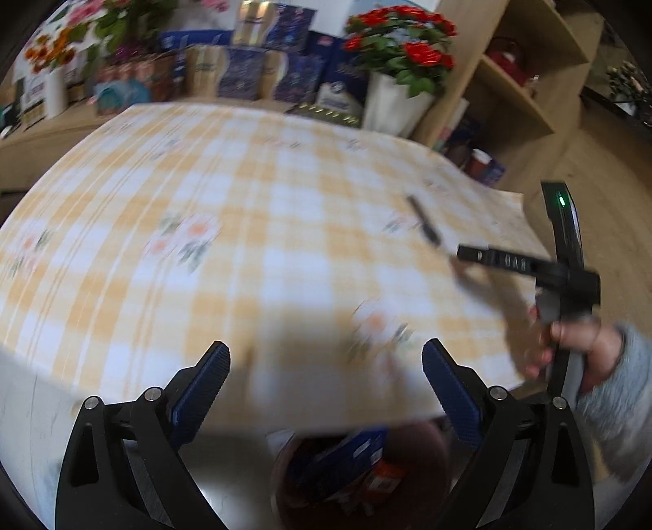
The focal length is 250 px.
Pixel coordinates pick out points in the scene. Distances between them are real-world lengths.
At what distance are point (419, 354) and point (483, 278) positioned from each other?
0.190m

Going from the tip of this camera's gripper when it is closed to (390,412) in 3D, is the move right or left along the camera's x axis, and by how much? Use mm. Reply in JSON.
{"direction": "right", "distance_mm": 47}

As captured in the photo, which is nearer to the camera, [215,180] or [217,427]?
[217,427]

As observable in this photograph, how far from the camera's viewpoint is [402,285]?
9.32 inches

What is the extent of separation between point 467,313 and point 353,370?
0.160 meters

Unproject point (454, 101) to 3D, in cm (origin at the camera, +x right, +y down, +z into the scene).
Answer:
(32.7, -42.7, 46.1)

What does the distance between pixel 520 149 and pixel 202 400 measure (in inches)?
41.95

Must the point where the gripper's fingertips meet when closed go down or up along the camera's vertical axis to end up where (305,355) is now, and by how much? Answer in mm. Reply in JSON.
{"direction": "down", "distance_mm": 22}

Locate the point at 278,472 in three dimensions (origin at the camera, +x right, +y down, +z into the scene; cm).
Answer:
(-5.3, 23.1, 21.6)

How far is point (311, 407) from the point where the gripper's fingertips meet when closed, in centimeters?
5.3

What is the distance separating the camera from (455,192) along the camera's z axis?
487 millimetres

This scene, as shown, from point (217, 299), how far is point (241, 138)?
28.8 centimetres

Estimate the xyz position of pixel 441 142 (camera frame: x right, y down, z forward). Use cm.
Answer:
(33.6, -37.0, 59.5)

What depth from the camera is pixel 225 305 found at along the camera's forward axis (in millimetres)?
167

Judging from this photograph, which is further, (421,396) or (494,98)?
(494,98)

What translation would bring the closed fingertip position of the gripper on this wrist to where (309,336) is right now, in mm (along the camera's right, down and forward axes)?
(-11, 11, 43)

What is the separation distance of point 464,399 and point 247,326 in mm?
139

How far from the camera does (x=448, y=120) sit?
0.537 meters

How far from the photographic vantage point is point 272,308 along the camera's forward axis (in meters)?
0.178

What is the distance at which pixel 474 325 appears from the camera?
0.235 metres

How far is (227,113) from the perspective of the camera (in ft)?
1.299

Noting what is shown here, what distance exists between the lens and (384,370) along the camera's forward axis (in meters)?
0.173

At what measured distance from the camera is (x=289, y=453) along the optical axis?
0.771 ft

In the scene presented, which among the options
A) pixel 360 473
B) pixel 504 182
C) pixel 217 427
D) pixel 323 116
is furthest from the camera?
pixel 504 182

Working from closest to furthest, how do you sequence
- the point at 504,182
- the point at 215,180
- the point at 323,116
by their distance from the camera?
the point at 215,180
the point at 323,116
the point at 504,182

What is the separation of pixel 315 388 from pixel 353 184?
0.895 feet

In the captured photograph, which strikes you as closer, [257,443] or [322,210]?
[322,210]
